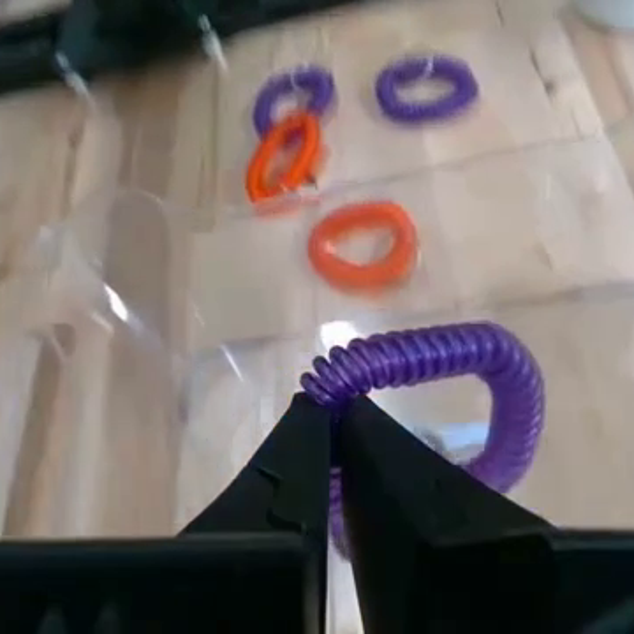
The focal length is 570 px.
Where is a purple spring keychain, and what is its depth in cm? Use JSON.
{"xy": [435, 67], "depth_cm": 33.6}
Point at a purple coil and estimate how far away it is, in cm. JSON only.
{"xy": [407, 358], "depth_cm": 10.6}
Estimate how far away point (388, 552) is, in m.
0.07
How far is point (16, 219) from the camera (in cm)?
37.1
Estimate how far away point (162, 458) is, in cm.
26.2
